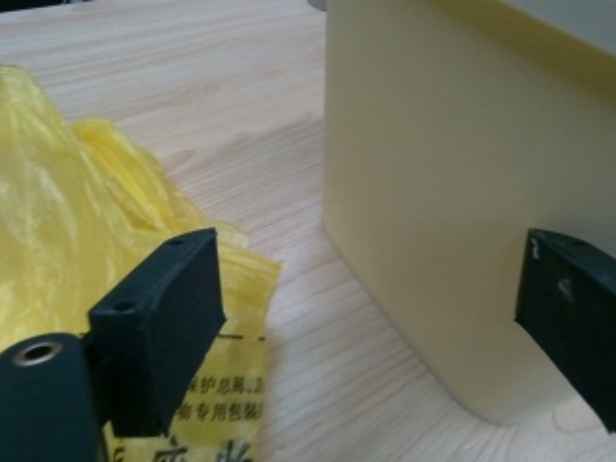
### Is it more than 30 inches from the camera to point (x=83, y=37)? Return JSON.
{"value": false}

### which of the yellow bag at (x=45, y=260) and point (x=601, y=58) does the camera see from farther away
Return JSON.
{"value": "yellow bag at (x=45, y=260)"}

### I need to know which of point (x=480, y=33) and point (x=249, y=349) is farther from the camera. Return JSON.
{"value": "point (x=249, y=349)"}

